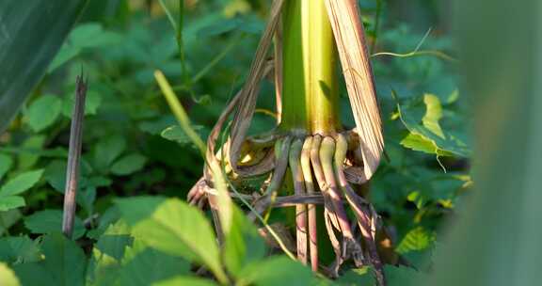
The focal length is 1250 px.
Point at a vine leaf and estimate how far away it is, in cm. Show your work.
Location: (428, 128)
Edges: (392, 91), (459, 156)
Size in the image = sqrt((459 - 392)**2 + (156 - 91)**2) = 93 px
Actual size ~ 6.2 cm
Distance = focal length * actual size / size in the image = 1250 * 6.2 / 93 = 83.3 cm
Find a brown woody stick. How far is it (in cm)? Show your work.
Location: (73, 157)
Edges: (66, 236), (81, 74)
Size in the image = sqrt((81 - 66)**2 + (236 - 74)**2) = 163 px
Actual size ~ 10.1 cm
Distance = focal length * actual size / size in the image = 1250 * 10.1 / 163 = 77.5 cm
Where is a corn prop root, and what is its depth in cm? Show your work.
Location: (310, 206)
Edges: (305, 138), (315, 271)
Size in the image = sqrt((315 - 305)**2 + (271 - 138)**2) = 133 px
Actual size ~ 7.8 cm
Distance = focal length * actual size / size in the image = 1250 * 7.8 / 133 = 73.3 cm
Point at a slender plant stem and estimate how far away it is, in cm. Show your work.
Location: (179, 111)
Edges: (155, 71), (204, 157)
Size in the image = sqrt((204 - 155)**2 + (157 - 71)**2) = 99 px
Actual size ~ 4.7 cm
Distance = focal length * actual size / size in the image = 1250 * 4.7 / 99 = 59.3 cm
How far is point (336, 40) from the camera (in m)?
0.739
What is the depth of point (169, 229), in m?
0.577
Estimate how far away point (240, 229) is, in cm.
57.7
